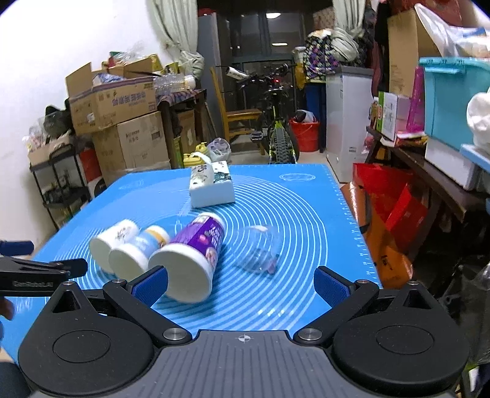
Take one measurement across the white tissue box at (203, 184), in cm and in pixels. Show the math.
True size ~ 8.7 cm
Edge pixels: (189, 187), (231, 181)
Size in pixels = sqrt((231 - 189)**2 + (187 - 181)**2) = 42 px
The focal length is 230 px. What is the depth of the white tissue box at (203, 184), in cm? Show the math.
Distance from the camera = focal length * true size / size in pixels = 230 * 8.7 / 42 = 47.6 cm
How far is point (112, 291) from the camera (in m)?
0.08
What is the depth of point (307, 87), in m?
2.00
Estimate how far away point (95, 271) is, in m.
0.33
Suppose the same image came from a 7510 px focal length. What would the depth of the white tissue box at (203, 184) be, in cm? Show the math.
Distance from the camera = focal length * true size / size in pixels = 7510 * 8.7 / 42 = 1555.6 cm
